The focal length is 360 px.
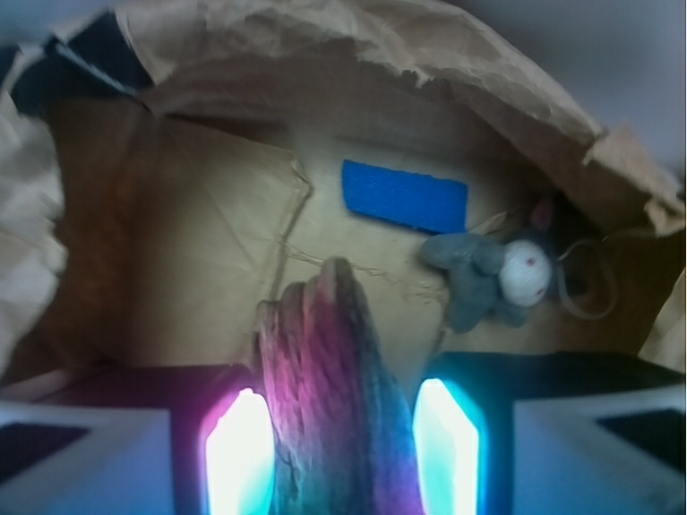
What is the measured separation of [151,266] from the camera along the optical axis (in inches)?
8.42

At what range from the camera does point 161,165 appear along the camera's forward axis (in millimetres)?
210

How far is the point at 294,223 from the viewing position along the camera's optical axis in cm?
20.8

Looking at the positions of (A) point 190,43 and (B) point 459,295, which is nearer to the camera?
(A) point 190,43

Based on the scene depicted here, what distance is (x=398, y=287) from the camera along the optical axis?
20.8cm

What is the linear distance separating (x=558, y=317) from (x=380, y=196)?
117mm

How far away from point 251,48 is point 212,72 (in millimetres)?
75

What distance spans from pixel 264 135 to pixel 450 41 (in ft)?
0.413

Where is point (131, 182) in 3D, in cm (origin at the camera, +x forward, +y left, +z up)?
(20.6, 11.6, 4.8)

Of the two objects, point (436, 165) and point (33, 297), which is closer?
point (33, 297)

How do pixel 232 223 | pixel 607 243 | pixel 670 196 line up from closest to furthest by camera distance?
1. pixel 670 196
2. pixel 607 243
3. pixel 232 223

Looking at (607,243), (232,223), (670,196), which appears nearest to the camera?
(670,196)

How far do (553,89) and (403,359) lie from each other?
15.7 cm

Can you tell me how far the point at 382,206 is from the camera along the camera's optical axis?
19.0 centimetres

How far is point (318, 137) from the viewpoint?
0.665ft

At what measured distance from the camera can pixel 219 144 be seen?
8.19 inches

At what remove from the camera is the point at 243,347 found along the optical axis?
8.38 inches

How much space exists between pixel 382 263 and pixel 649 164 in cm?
13.5

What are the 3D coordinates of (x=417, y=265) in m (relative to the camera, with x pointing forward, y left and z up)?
(0.206, -0.053, -0.002)

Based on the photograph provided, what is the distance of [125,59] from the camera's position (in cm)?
9.5

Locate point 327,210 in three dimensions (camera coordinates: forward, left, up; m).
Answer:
(0.207, -0.001, 0.030)

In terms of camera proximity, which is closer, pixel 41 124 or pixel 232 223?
pixel 41 124

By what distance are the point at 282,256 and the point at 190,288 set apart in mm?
60
